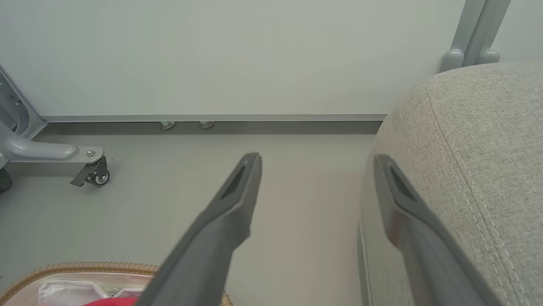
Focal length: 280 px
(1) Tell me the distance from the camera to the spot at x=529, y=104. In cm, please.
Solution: 19.8cm
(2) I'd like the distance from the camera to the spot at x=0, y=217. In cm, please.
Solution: 64.7cm
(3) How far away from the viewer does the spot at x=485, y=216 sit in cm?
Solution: 16.4cm
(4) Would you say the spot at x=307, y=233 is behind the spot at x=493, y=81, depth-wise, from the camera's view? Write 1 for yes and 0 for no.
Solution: 1
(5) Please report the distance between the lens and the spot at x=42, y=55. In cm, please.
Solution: 61.8cm
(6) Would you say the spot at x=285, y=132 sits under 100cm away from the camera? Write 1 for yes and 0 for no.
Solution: 1
